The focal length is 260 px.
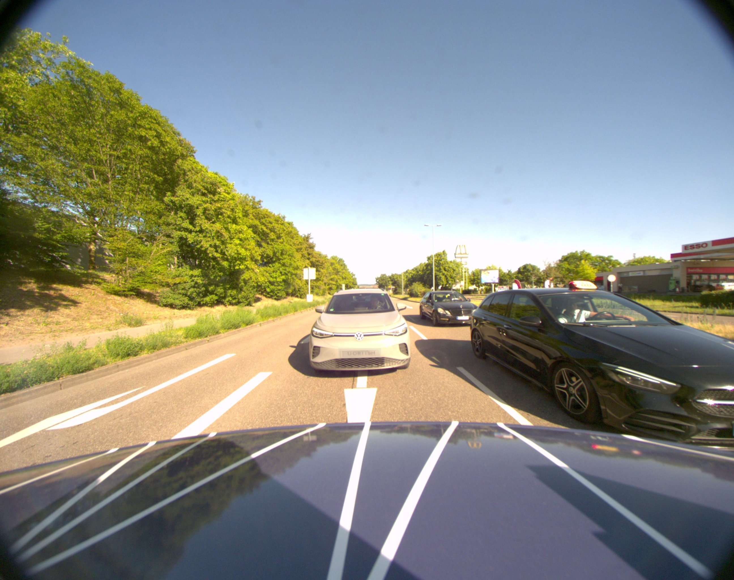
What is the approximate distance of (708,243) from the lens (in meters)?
26.4

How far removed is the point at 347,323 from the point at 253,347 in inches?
184

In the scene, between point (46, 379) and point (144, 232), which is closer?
point (46, 379)

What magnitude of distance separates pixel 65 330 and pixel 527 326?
13.8 meters

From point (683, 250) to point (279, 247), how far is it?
4424 cm

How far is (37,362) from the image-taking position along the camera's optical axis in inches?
224

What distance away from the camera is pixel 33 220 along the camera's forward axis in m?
9.30

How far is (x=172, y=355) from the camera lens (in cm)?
711

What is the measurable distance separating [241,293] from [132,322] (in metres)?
9.12

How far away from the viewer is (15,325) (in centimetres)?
814

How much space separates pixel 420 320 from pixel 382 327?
30.8ft

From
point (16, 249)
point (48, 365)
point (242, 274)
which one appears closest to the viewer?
point (48, 365)

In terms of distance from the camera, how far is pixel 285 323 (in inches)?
581

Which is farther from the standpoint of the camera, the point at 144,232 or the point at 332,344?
the point at 144,232

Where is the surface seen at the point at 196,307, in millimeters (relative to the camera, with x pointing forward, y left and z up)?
(16606, 11060, -916)

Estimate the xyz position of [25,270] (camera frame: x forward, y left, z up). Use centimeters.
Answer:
(1113, 1479, 95)

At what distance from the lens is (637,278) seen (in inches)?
1584

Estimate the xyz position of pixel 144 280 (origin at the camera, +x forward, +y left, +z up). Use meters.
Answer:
(13.23, 11.51, 0.62)

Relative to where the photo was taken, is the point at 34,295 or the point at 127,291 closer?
the point at 34,295

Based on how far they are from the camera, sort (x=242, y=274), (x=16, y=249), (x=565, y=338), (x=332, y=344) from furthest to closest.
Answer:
(x=242, y=274) → (x=16, y=249) → (x=332, y=344) → (x=565, y=338)

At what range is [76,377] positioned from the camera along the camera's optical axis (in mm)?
4779

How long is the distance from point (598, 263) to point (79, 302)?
8607cm

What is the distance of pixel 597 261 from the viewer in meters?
62.5
